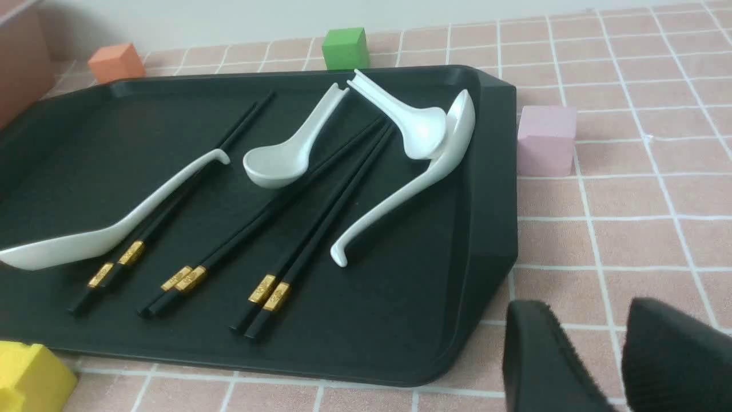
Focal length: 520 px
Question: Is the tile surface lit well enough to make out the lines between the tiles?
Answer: Yes, the lighting is bright enough that the pale lines between the tiles are easy to see.

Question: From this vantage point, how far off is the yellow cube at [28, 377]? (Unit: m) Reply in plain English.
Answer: Roughly 0.272 meters.

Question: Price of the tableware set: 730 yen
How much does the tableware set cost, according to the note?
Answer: The note says the tableware set costs 730 yen.

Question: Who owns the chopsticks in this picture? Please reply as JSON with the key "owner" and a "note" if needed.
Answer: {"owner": null, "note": "The photo can't show who owns the chopsticks."}

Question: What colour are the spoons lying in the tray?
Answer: White

